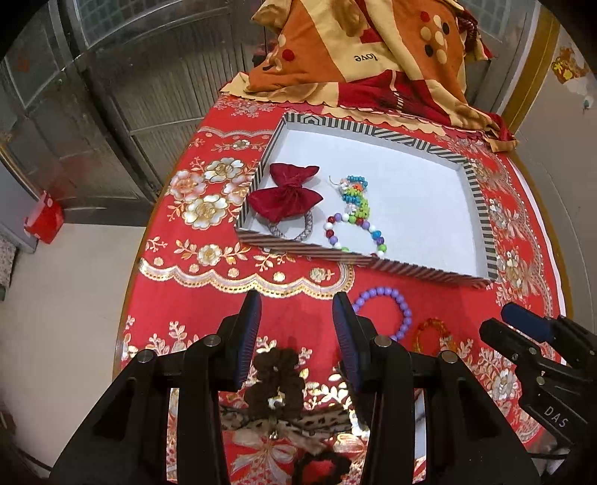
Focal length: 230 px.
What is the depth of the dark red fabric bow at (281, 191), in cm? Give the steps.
Physical span: about 7.0 cm
Edge pixels: (247, 196), (307, 189)
Apparent span = sqrt((307 - 247)^2 + (196 - 189)^2) = 60 px
Distance = focal length * physical span / apparent span = 230 * 7.0 / 60 = 26.8 cm
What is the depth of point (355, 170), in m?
0.317
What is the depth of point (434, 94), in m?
0.379
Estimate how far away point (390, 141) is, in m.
0.330
